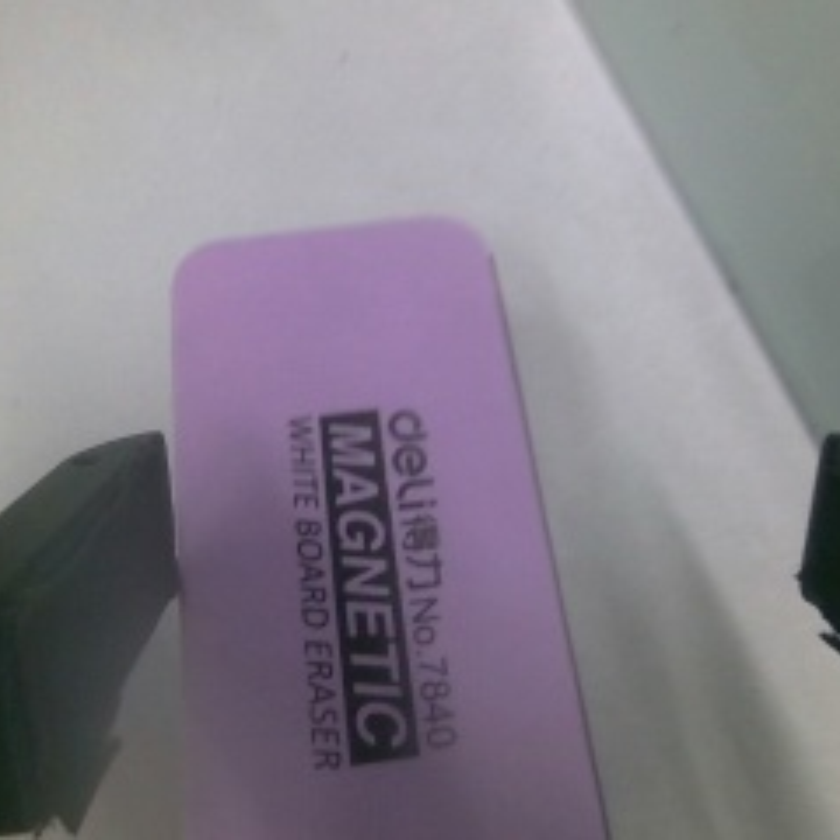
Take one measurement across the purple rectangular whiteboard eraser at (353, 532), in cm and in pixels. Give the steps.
Physical size ≈ 4.7 cm
Endpoints: (180, 536), (544, 529)
Size in pixels = √((544 - 180)² + (536 - 529)²) = 364 px
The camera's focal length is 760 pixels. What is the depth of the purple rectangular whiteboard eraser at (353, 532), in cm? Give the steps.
Depth = focal length · physical size / size in pixels = 760 · 4.7 / 364 = 9.8 cm
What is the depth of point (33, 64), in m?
0.175
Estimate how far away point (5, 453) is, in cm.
14.0
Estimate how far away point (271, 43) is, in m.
0.175
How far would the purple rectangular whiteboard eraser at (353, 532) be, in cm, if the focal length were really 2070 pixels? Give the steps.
Depth = focal length · physical size / size in pixels = 2070 · 4.7 / 364 = 26.7 cm
